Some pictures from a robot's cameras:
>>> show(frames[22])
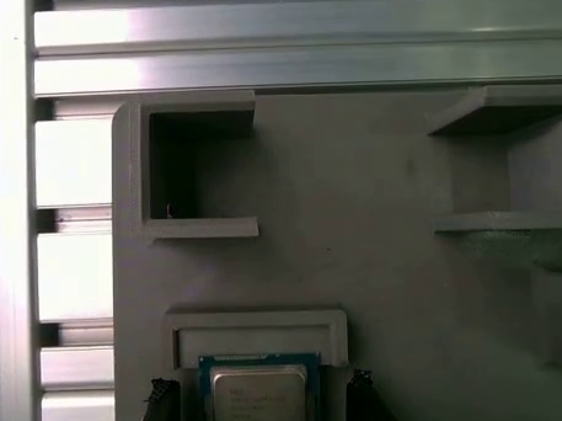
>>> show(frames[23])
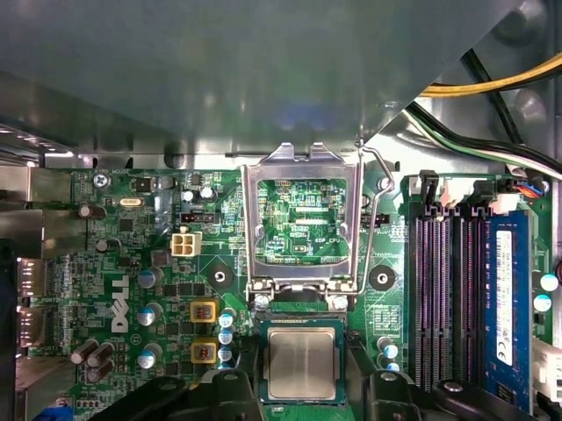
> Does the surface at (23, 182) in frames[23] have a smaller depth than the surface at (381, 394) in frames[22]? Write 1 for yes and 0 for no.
1
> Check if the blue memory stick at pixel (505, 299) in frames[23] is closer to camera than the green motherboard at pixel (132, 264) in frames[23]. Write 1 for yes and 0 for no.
1
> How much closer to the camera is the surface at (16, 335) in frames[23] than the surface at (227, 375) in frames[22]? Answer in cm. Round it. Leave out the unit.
4
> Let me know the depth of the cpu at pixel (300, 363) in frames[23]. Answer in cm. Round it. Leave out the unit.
15
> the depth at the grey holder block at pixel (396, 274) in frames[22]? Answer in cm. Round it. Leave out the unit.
17
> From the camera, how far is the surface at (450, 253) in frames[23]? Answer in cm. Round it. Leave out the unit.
16
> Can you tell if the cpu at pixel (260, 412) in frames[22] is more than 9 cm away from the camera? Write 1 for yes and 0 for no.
1
